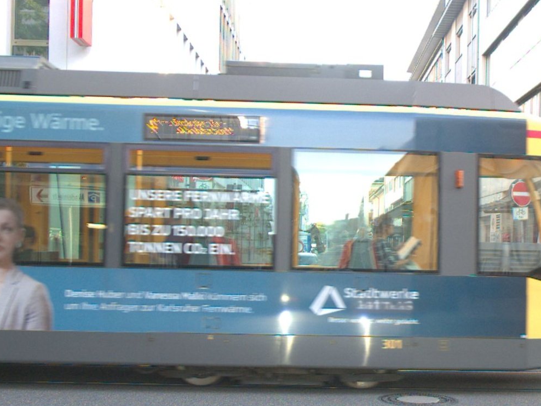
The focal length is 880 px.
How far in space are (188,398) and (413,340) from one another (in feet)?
7.93

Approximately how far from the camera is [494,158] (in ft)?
31.1

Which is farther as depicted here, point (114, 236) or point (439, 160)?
point (439, 160)

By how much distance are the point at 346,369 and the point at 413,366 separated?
764mm

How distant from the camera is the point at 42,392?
926 centimetres

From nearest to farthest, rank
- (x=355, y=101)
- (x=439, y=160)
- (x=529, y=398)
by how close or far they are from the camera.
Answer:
(x=529, y=398) < (x=355, y=101) < (x=439, y=160)

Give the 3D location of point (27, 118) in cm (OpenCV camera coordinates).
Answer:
(-256, -85, 972)

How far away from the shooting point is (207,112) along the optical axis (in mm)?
9597

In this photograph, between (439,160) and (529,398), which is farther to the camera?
(439,160)

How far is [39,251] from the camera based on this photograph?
9577mm

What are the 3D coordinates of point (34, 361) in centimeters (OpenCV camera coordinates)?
(-247, 160, 952)

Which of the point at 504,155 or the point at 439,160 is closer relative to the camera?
the point at 504,155

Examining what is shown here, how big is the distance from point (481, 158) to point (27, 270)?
4.98 meters

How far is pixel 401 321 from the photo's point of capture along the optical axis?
931cm

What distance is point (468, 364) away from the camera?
932cm

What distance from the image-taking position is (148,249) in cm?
951

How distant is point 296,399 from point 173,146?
9.41ft

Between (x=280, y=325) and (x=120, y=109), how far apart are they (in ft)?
9.12

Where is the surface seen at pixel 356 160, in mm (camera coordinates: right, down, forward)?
(1134, -537, 11694)

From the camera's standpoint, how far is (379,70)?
391 inches

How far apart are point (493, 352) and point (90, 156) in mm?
5809

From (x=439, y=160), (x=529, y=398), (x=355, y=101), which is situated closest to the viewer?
(x=529, y=398)

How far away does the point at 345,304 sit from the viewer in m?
9.37
